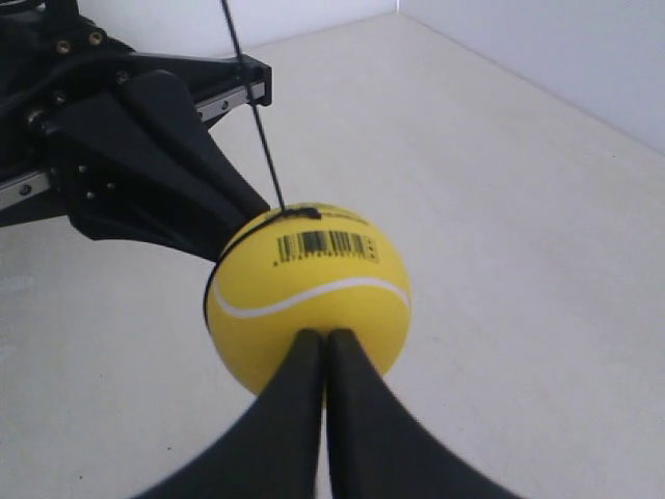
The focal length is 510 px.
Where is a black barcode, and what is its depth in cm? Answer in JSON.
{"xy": [317, 243], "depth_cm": 12.1}
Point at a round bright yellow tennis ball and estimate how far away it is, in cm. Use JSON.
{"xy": [324, 274], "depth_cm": 11.7}
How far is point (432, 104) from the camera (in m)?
0.61
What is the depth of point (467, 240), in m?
0.43
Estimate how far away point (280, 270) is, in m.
0.12
